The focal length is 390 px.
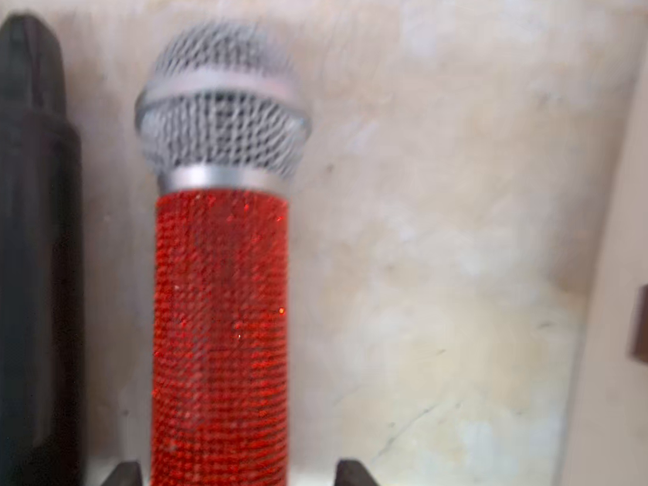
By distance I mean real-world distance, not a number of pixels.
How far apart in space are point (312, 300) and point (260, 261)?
46 mm

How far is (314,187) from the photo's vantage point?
0.147 meters

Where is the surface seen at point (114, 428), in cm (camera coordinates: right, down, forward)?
(-7.0, 5.9, 12.0)

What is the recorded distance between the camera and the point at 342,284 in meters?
0.144

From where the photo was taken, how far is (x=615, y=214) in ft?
0.548

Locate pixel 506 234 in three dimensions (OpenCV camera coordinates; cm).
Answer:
(6.3, -0.2, 16.1)

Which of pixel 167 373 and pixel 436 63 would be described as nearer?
pixel 167 373

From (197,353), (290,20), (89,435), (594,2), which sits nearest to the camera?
(197,353)

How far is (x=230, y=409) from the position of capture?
0.090 m

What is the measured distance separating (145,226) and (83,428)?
0.065 m

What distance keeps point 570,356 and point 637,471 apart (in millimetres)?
37

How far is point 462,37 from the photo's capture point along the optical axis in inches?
6.69

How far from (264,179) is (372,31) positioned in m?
0.091

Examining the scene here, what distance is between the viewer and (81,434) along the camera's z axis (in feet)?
0.353

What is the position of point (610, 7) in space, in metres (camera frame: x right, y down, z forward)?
(0.107, -0.085, 0.185)

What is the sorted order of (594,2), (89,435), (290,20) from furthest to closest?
(594,2), (290,20), (89,435)

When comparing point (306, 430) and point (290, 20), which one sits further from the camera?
point (290, 20)

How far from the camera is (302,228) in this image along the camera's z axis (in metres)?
0.144

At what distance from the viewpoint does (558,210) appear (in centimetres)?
16.7

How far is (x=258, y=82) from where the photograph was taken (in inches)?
3.81

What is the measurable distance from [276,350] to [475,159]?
106 millimetres

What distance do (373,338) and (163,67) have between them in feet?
0.343

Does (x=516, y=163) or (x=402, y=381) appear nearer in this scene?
(x=402, y=381)
